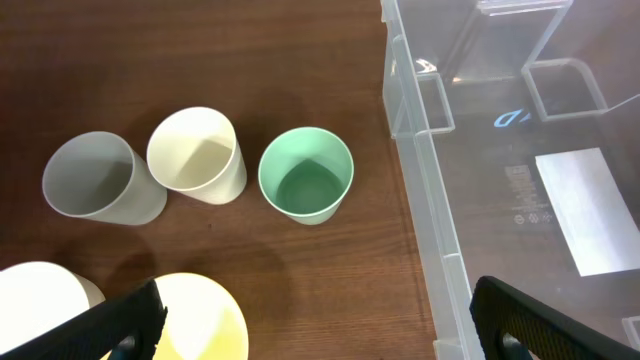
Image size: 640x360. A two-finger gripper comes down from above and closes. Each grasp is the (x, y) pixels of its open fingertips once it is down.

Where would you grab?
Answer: [[270, 208], [354, 187]]

